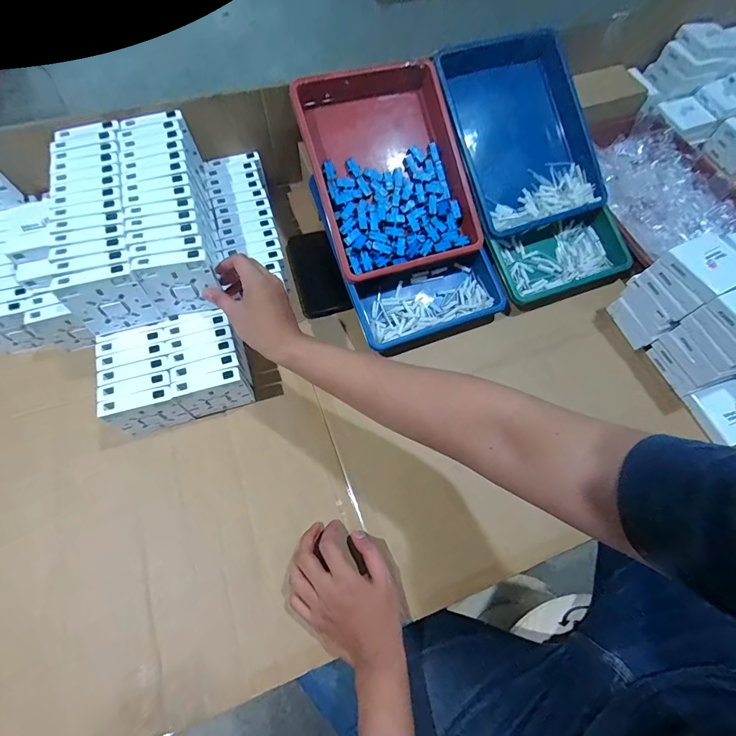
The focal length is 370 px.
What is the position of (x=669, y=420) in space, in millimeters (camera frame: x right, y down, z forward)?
(456, 80, 563)

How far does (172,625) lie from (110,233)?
48.1 centimetres

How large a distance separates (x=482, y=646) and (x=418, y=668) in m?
0.082

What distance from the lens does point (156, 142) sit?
51.5 centimetres

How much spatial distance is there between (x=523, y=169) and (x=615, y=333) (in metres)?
0.324

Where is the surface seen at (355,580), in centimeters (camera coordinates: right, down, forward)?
(-1.4, 24.2, 42.4)

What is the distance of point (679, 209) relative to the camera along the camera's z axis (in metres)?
0.679

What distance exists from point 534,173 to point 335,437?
1.852 feet

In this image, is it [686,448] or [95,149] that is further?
[95,149]

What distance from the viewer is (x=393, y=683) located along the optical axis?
14.84 inches

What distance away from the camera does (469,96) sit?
2.107ft

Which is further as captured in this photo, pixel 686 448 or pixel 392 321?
pixel 392 321

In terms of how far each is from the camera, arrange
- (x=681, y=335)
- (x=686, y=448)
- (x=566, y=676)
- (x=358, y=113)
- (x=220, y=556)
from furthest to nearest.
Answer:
(x=358, y=113) > (x=681, y=335) > (x=220, y=556) > (x=566, y=676) > (x=686, y=448)

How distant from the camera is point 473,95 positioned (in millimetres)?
637

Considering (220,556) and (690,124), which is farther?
(690,124)

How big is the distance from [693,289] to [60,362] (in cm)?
92.3

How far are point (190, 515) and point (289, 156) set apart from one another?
23.80 inches

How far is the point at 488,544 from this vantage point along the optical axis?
1.617 ft

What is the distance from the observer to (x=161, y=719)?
1.340ft

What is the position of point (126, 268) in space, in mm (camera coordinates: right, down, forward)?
(-283, -116, 436)

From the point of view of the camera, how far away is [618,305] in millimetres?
611

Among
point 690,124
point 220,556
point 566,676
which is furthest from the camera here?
point 690,124

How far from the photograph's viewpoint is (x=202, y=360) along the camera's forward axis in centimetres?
48.7
